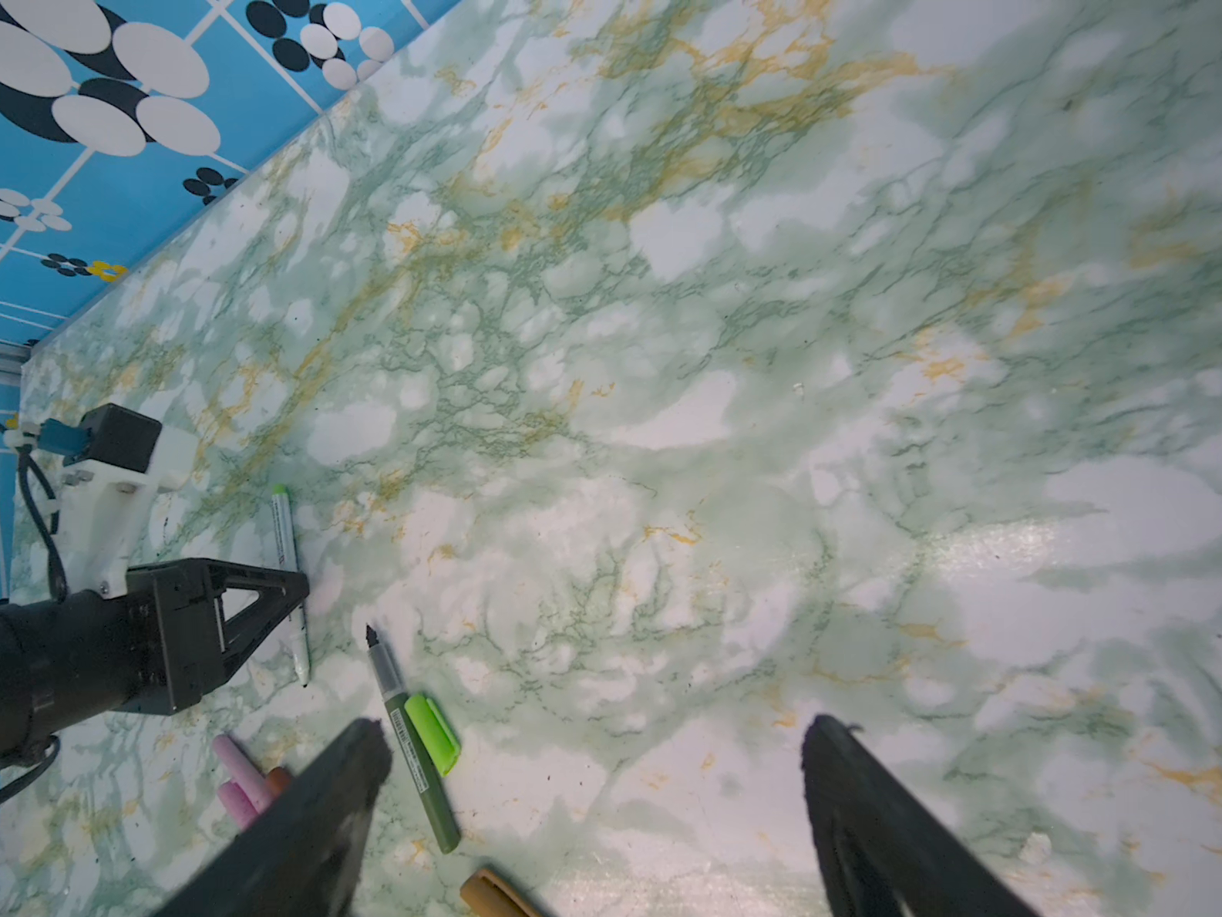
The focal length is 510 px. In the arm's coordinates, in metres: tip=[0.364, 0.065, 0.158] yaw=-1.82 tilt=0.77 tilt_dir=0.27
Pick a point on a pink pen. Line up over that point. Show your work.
Pink pen: pixel (252, 782)
Where the gripper would land: (731, 631)
Offset right in the picture ≈ -0.316 m
Offset up in the picture ≈ -0.105 m
Picture right, in the arm's axes = (cos(yaw), sin(yaw)) = (cos(-1.82), sin(-1.82)) = (-0.247, -0.969)
Picture up, in the arm's axes = (-sin(yaw), cos(yaw)) = (0.969, -0.247)
Move = offset right * picture right + offset up * picture up = -0.316 * (-0.247, -0.969) + (-0.105) * (0.969, -0.247) = (-0.024, 0.332) m
Goal = tip + move = (0.364, 0.065) + (-0.024, 0.332) = (0.340, 0.397) m
Distance to move = sqrt((-0.024)^2 + 0.332^2) = 0.333 m
Already lined up (within 0.02 m)? 0.333 >= 0.02, so no
